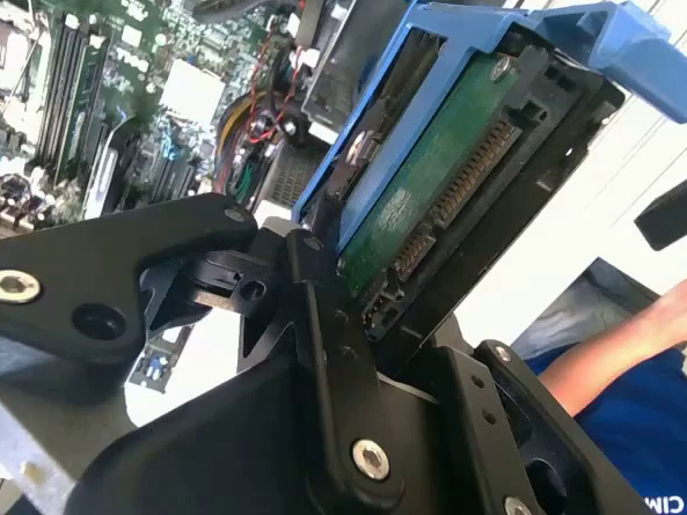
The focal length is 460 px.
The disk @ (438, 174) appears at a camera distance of 3.9 in.
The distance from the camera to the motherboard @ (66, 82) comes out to 15.5 in.
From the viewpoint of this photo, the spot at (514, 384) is 4.3 in away.
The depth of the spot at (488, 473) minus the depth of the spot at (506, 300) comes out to -18.8 in.
